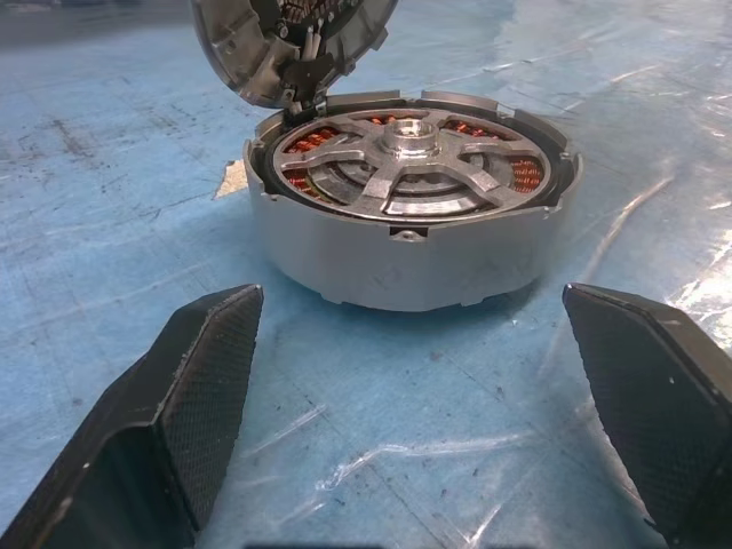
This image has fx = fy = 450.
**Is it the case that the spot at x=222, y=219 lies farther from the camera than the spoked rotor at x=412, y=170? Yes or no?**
yes

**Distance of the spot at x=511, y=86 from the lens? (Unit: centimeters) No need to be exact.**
27

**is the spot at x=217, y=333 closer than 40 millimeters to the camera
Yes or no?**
no

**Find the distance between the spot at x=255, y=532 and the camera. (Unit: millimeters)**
81

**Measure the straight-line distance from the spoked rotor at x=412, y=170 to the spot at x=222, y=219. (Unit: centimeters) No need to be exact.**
7

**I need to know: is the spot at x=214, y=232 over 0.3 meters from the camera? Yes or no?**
no

